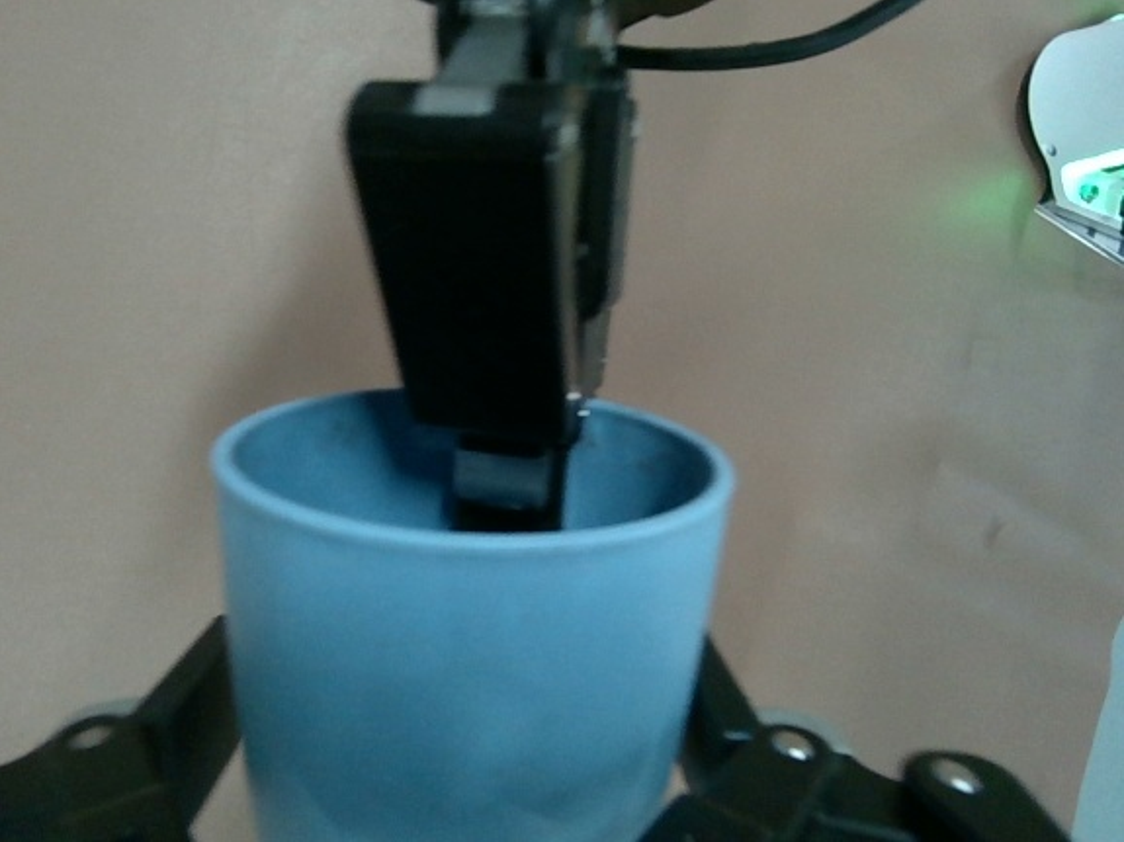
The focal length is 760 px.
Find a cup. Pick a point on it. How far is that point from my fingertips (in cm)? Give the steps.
Where the fingertips would meet: pixel (457, 667), depth ≈ 16.4 cm
Cup: pixel (444, 684), depth ≈ 9.7 cm
Ahead = object depth − fingertip depth = 9.7 − 16.4 = -6.7 cm
Right of the fingertips ≈ 0.3 cm
Down from the fingertips ≈ -2.3 cm
Distance = √(ahead² + right² + down²) = √((-6.7)² + 0.3² + (-2.3)²) = 7.1 cm
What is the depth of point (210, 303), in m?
0.451
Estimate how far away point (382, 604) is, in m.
0.094
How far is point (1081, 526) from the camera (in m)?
0.641
